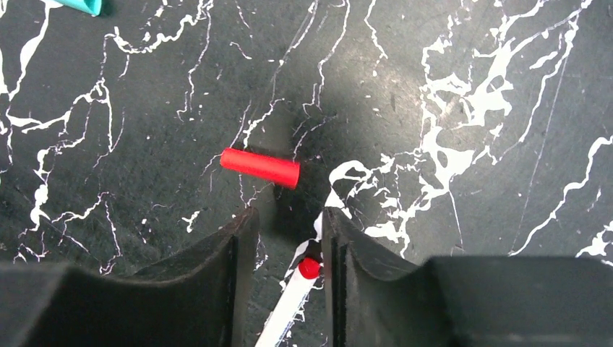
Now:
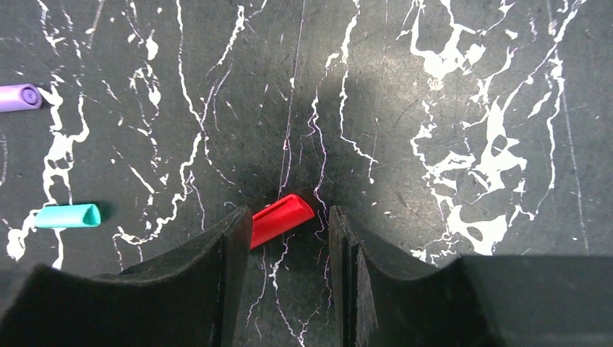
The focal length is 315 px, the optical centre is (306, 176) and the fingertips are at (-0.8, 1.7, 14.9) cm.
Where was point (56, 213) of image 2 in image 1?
out of view
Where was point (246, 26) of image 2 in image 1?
out of view
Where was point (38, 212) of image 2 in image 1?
out of view
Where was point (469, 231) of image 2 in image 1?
[438, 155]
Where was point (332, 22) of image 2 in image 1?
out of view
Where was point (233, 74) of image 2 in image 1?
out of view
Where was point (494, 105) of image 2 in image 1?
[506, 44]
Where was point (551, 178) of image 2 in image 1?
[524, 133]
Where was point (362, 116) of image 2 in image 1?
[392, 7]
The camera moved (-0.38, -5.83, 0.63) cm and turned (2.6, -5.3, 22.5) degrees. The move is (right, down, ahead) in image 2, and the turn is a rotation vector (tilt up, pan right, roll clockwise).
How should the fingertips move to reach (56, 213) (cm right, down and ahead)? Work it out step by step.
Same point in image 1: out of view, so can't triangulate
Depth ≈ 16.7 cm
Right of the camera ≈ -13.5 cm
Down from the camera ≈ 2.0 cm
From the fingertips = (right, down, depth) - fingertips = (-13.5, 2.0, 16.7) - (-0.8, 1.7, 14.9) = (-12.7, 0.3, 1.8) cm
Is that point where the fingertips would close? no
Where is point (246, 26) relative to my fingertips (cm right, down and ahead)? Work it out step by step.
Same point in image 1: out of view, so can't triangulate
Depth ≈ 14.0 cm
Right of the camera = (x - centre x) * depth / focal length = (246 - 306) * 14.0 / 315 = -2.7 cm
Down from the camera = (y - centre y) * depth / focal length = (26 - 176) * 14.0 / 315 = -6.7 cm
From the fingertips = (right, down, depth) - fingertips = (-2.7, -6.7, 14.0) - (-0.8, 1.7, 14.9) = (-1.9, -8.4, -0.9) cm
Is that point where the fingertips would close? no
